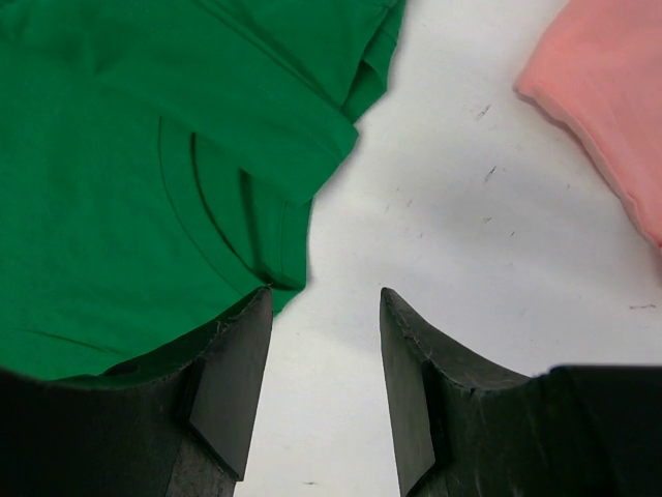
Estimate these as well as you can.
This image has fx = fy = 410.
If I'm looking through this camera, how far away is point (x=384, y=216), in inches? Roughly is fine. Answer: 10 in
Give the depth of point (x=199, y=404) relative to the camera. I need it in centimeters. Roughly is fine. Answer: 7 cm
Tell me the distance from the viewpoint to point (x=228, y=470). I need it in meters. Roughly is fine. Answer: 0.09 m
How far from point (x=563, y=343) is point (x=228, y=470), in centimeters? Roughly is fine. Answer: 27 cm
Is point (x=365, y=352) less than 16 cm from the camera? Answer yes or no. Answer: no
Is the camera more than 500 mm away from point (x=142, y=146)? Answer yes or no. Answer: no
